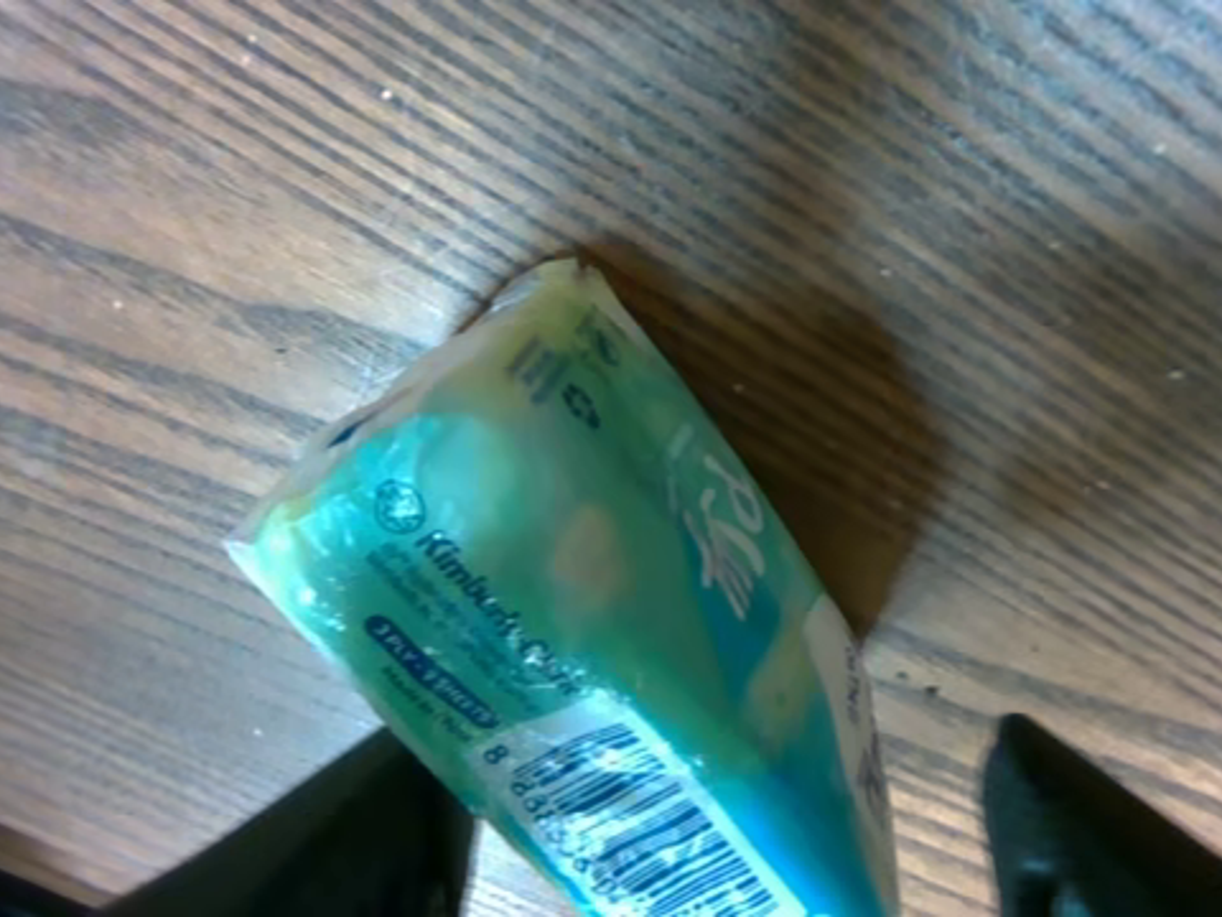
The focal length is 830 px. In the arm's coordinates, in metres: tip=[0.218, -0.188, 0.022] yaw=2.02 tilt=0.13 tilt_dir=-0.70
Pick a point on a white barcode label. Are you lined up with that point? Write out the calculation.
White barcode label: pixel (635, 836)
Spot straight below the gripper: (741, 581)
Offset right in the image ≈ -0.005 m
Offset up in the image ≈ 0.011 m, ignoring height (the point only appears below the landing spot because of the viewpoint)
Image right, in the arm's axes = (cos(yaw), sin(yaw)) = (cos(2.02), sin(2.02)) = (-0.434, 0.901)
Image up, in the arm's axes = (-sin(yaw), cos(yaw)) = (-0.901, -0.434)
Move = offset right * image right + offset up * image up = -0.005 * (-0.434, 0.901) + 0.011 * (-0.901, -0.434) = (-0.008, -0.009) m
New position = tip + move = (0.218, -0.188) + (-0.008, -0.009) = (0.210, -0.197) m
Distance to move = sqrt((-0.008)^2 + (-0.009)^2) = 0.012 m
Lined up (within 0.02 m)? 0.012 < 0.02, so yes
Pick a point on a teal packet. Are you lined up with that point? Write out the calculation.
Teal packet: pixel (518, 546)
Spot straight below the gripper: (741, 581)
Offset right in the image ≈ -0.014 m
Offset up in the image ≈ 0.039 m
Image right, in the arm's axes = (cos(yaw), sin(yaw)) = (cos(2.02), sin(2.02)) = (-0.434, 0.901)
Image up, in the arm's axes = (-sin(yaw), cos(yaw)) = (-0.901, -0.434)
Move = offset right * image right + offset up * image up = -0.014 * (-0.434, 0.901) + 0.039 * (-0.901, -0.434) = (-0.029, -0.030) m
New position = tip + move = (0.218, -0.188) + (-0.029, -0.030) = (0.189, -0.218) m
Distance to move = sqrt((-0.029)^2 + (-0.030)^2) = 0.042 m
Lined up (within 0.02 m)? 0.042 >= 0.02, so no
